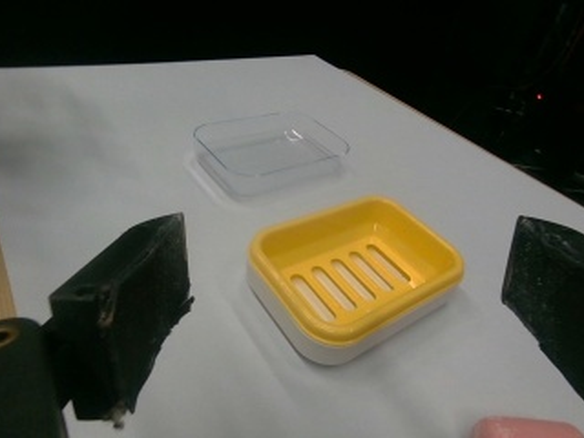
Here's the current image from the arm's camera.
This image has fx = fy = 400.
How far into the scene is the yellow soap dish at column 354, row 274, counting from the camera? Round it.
0.28 m

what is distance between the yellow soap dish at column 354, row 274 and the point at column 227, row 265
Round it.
0.09 m

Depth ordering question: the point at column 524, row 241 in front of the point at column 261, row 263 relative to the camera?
yes

